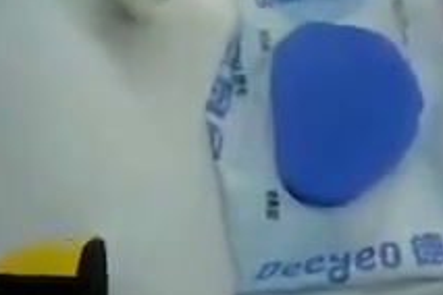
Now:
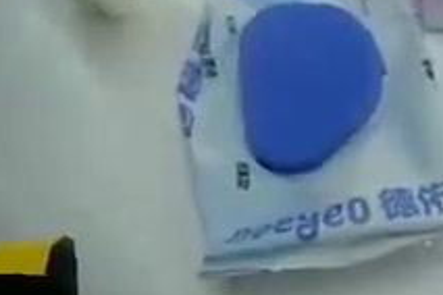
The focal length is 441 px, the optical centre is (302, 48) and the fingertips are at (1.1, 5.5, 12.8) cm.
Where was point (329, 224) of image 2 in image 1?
[360, 267]
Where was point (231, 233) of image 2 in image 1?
[260, 267]
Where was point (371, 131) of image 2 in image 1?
[405, 170]
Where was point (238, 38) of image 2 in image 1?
[271, 55]
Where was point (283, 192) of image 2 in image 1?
[314, 227]
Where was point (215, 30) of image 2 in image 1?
[247, 44]
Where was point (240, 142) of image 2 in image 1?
[270, 169]
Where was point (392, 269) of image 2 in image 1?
out of view
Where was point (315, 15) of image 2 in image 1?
[351, 38]
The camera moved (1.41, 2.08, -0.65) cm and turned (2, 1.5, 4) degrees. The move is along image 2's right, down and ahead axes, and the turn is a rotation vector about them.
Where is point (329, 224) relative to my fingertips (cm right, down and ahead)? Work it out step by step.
In image 1: (360, 267)
Lens distortion: too large to triangulate
Estimated depth ≈ 15.2 cm
Right of the camera ≈ 1.0 cm
Down from the camera ≈ 6.4 cm
From the fingertips = (right, down, depth) − fingertips = (1.0, 6.4, 15.2) − (1.1, 5.5, 12.8) = (-0.1, 0.9, 2.4) cm
If I closed now, would that point be between the fingertips? no
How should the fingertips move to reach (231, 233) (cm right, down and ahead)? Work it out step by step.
In image 1: (260, 267)
Lens distortion: too large to triangulate
Estimated depth ≈ 16.6 cm
Right of the camera ≈ -2.9 cm
Down from the camera ≈ 7.5 cm
From the fingertips = (right, down, depth) − fingertips = (-2.9, 7.5, 16.6) − (1.1, 5.5, 12.8) = (-4.0, 2.0, 3.8) cm
If I closed now, would that point be between the fingertips? no
